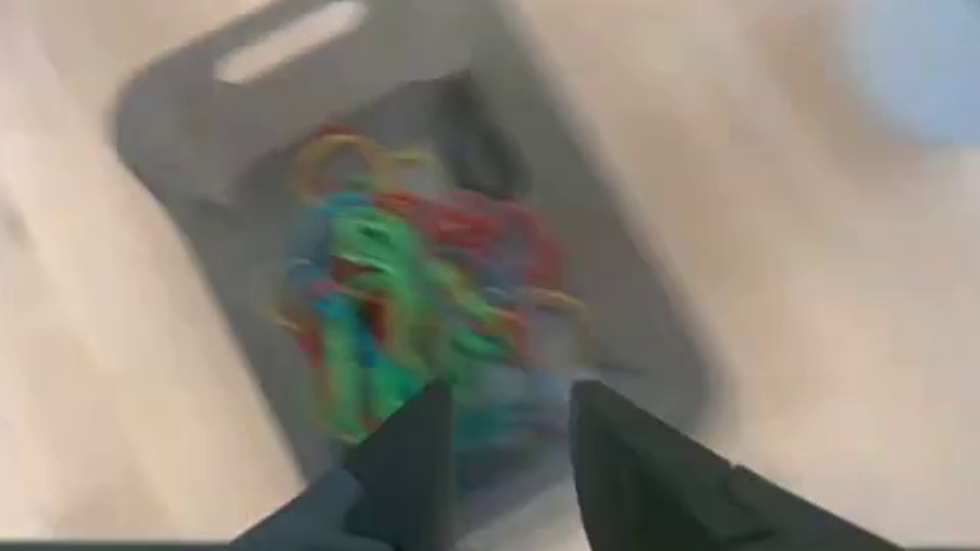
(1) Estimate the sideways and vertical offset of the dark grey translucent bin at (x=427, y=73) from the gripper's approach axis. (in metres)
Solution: You'd move 0.02 m to the left and 0.05 m up.
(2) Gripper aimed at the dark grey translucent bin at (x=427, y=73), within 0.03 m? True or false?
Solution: false
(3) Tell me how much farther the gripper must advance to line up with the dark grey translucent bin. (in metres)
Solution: Something like 0.22 m.
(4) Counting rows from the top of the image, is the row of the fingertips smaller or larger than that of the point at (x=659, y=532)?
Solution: The row number is smaller for the fingertips.
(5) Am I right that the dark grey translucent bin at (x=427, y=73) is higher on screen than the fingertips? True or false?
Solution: True.
